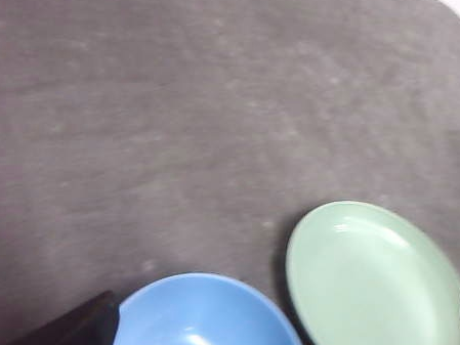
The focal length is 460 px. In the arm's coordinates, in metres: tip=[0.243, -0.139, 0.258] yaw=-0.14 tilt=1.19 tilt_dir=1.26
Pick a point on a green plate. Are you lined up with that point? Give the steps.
Green plate: at (377, 291)
Going straight down, the gripper lands: below the picture
Error right in the picture ≈ 0.182 m
Error up in the picture ≈ 0.187 m
Picture right, in the arm's axes = (cos(yaw), sin(yaw)) = (cos(-0.14), sin(-0.14)) = (0.990, -0.140)
Picture up, in the arm's axes = (-sin(yaw), cos(yaw)) = (0.140, 0.990)
Move = error right × picture right + error up × picture up = 0.182 × (0.990, -0.140) + 0.187 × (0.140, 0.990) = (0.206, 0.160) m
New position = tip + move = (0.243, -0.139) + (0.206, 0.160) = (0.449, 0.021) m
Length of the move = √(0.206² + 0.160²) = 0.261 m
Lined up (within 0.02 m)? 0.261 ≥ 0.02, so no
